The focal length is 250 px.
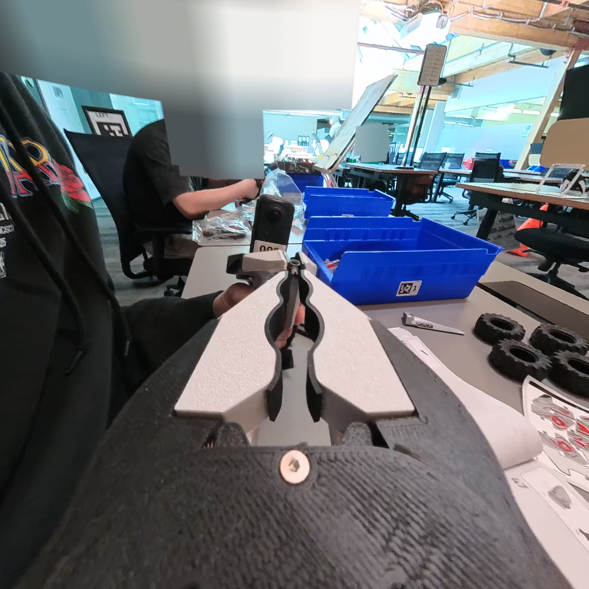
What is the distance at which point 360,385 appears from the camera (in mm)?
70

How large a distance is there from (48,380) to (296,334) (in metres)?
0.253

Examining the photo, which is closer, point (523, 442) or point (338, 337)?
point (338, 337)

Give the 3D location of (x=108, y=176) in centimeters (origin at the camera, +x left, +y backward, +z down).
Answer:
(77.8, -103.3, -49.4)

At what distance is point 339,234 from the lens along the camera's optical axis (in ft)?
1.836

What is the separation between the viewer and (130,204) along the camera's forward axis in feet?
3.403

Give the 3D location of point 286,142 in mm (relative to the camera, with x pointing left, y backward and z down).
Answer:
(168, -4918, -3025)

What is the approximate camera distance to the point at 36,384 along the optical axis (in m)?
0.168

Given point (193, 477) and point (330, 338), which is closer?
point (193, 477)

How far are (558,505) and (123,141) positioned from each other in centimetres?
164.7

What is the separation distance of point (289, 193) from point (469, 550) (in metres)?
0.856

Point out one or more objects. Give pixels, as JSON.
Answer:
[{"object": "thin black pin", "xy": [294, 271]}]

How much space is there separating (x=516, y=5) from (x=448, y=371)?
7.146 m

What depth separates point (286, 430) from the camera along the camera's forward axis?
0.232 m

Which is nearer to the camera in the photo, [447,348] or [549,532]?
[549,532]

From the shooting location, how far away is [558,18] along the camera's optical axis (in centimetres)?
426.7

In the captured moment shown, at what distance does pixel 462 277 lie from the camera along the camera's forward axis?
43.0 centimetres

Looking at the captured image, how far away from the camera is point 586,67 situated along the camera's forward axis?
120.1 centimetres
